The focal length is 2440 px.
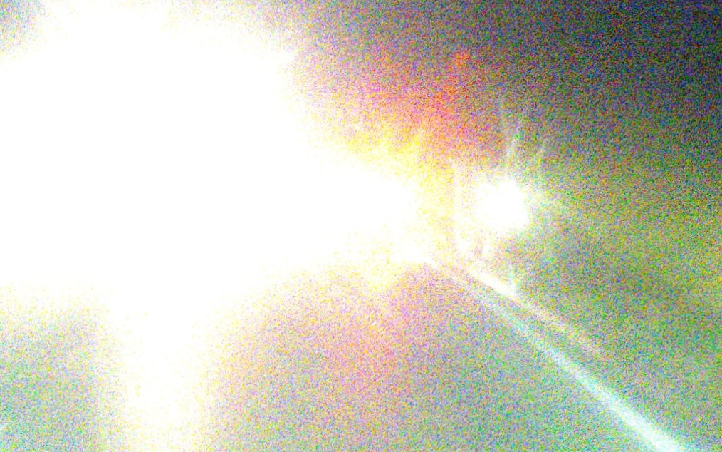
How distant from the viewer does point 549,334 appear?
2020 centimetres

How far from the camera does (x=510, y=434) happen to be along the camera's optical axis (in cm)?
1347

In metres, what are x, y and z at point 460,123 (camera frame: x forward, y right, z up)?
(25.16, 1.02, 1.05)

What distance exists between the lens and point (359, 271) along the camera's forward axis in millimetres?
25178

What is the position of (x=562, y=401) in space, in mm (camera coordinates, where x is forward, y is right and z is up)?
(14727, 1211, -1050)

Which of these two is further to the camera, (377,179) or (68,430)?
(377,179)

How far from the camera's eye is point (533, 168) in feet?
106

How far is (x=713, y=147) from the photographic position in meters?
38.1

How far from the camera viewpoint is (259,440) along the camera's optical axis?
12.6 m

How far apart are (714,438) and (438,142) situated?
1283cm

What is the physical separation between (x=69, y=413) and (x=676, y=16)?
33004mm

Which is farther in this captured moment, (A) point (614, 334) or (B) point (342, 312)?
(B) point (342, 312)

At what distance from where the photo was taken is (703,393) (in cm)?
1475

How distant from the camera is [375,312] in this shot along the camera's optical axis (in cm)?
2533

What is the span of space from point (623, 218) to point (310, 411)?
19.2 meters

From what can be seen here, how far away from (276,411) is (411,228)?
11.7m

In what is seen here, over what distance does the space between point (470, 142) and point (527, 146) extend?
23.4ft

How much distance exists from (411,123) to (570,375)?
28.6 feet

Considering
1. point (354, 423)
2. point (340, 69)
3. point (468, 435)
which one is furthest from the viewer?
point (340, 69)

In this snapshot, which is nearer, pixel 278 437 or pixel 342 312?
pixel 278 437

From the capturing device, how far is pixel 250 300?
82.5ft

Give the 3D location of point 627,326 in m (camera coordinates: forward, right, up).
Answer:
(18.58, 2.03, -0.76)

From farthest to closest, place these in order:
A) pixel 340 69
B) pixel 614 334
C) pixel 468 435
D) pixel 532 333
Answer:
pixel 340 69 → pixel 532 333 → pixel 614 334 → pixel 468 435
